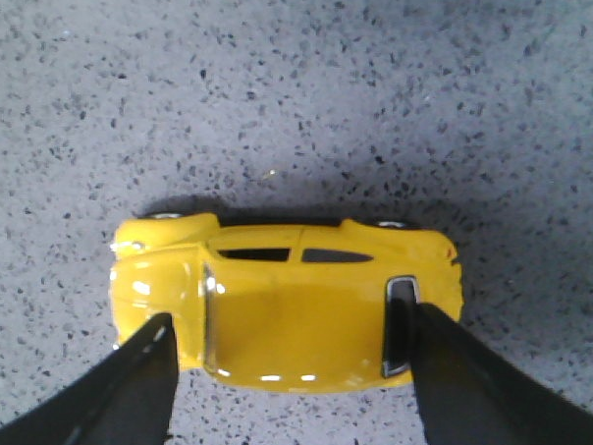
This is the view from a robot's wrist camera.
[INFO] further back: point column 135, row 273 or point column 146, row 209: point column 146, row 209
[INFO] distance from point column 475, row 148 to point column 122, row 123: 4.4 inches
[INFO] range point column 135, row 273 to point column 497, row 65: 4.7 inches
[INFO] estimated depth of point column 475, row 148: 5.8 inches
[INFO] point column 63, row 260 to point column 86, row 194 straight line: 1.0 inches
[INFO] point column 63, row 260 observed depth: 6.5 inches
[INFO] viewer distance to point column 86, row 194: 6.3 inches
